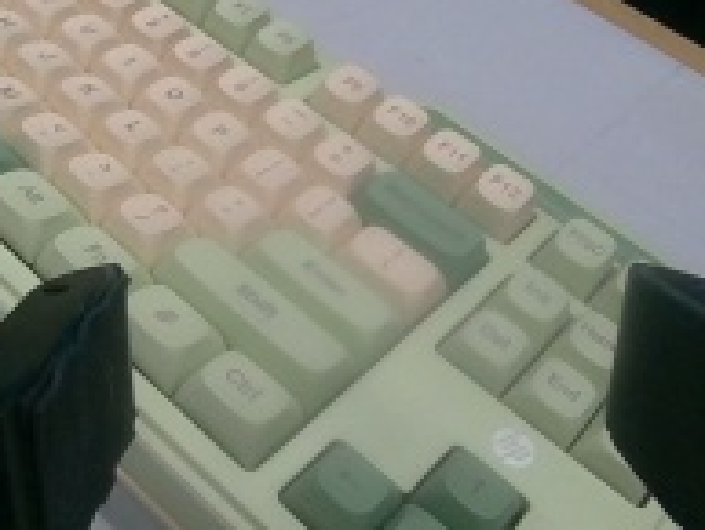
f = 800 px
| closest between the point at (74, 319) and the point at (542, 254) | The point at (74, 319) |
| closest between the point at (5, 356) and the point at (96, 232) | The point at (5, 356) |
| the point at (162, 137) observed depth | 21 cm |
